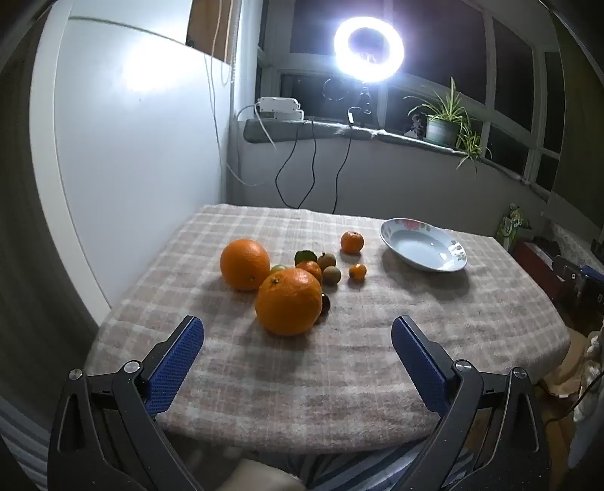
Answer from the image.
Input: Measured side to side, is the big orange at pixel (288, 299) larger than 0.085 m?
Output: no
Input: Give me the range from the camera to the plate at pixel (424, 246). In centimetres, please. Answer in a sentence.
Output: The camera is separated from the plate at pixel (424, 246) by 41.5 cm.
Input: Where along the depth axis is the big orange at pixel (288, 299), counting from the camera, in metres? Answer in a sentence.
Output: The estimated depth of the big orange at pixel (288, 299) from the camera is 0.218 m.
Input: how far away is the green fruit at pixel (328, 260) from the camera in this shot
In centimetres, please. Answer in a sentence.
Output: The green fruit at pixel (328, 260) lies at roughly 33.1 cm from the camera.
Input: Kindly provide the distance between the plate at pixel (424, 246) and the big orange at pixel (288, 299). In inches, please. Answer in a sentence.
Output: The plate at pixel (424, 246) and the big orange at pixel (288, 299) sit about 13.1 in from each other.
